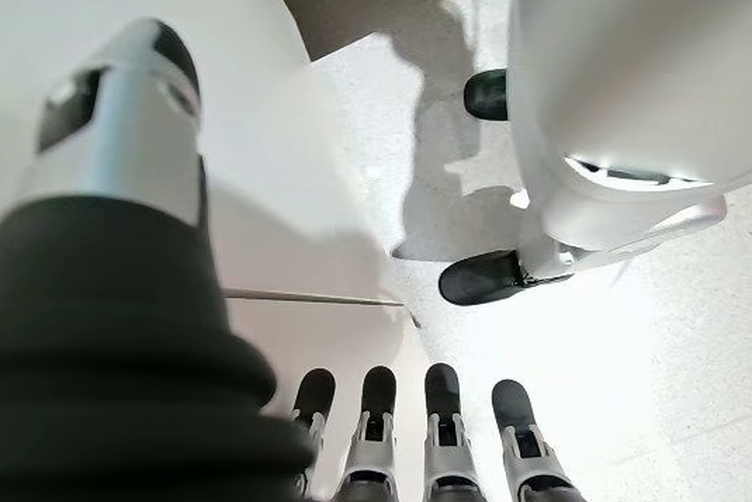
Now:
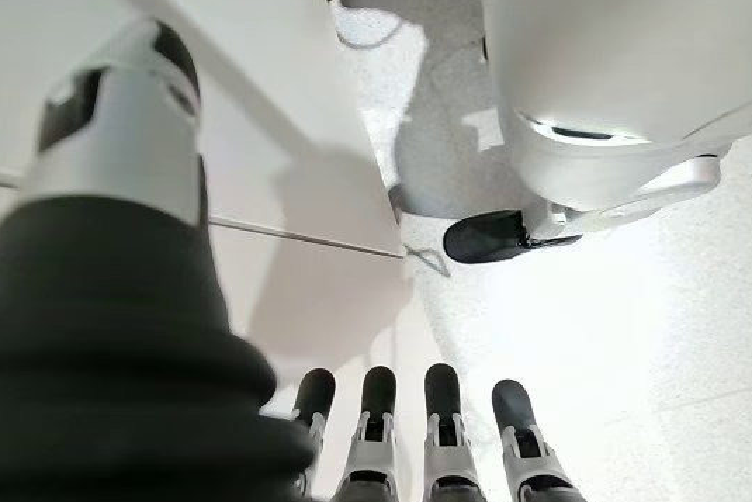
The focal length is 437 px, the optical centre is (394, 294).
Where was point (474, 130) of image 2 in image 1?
[458, 176]
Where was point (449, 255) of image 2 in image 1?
[445, 297]
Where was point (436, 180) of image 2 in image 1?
[427, 225]
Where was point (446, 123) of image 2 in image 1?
[432, 170]
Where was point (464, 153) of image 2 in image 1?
[452, 199]
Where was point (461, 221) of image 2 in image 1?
[456, 263]
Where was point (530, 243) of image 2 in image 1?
[527, 282]
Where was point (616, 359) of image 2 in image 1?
[623, 393]
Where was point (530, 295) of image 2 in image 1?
[530, 334]
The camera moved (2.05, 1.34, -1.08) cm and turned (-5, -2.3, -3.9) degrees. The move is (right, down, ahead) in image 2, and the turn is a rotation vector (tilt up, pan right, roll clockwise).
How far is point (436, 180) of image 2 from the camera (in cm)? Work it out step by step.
In image 1: (427, 225)
Lens distortion: small
With the camera's turn undone = (427, 225) rotated by (5, 2.3, 3.9) degrees = (451, 188)
Disparity in x = 451 - 436 = 15 px
Pixels from centre = 451 - 394 = 57 px
Depth = (focal length × move right - pixels from centre × move ahead) / disparity = (437 × 2.05 - 57 × (-1.08)) / 15 = (895.85 - (-61.56)) / 15 = 957.41 / 15 = 63.8 cm
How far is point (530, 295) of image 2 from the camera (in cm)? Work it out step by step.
In image 1: (530, 334)
Lens distortion: small
With the camera's turn undone = (530, 334) rotated by (5, 2.3, 3.9) degrees = (547, 306)
Disparity in x = 547 - 530 = 17 px
Pixels from centre = 547 - 394 = 153 px
Depth = (focal length × move right - pixels from centre × move ahead) / disparity = (437 × 2.05 - 153 × (-1.08)) / 17 = (895.85 - (-165.24)) / 17 = 1061.09 / 17 = 62.4 cm
